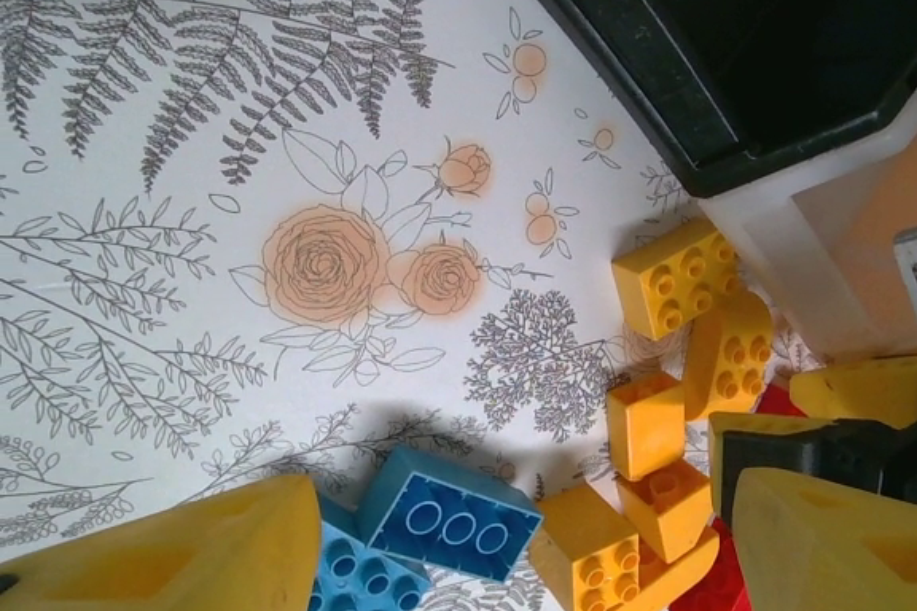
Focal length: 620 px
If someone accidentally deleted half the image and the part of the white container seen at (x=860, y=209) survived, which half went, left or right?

Left

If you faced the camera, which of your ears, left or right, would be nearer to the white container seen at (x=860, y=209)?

Left

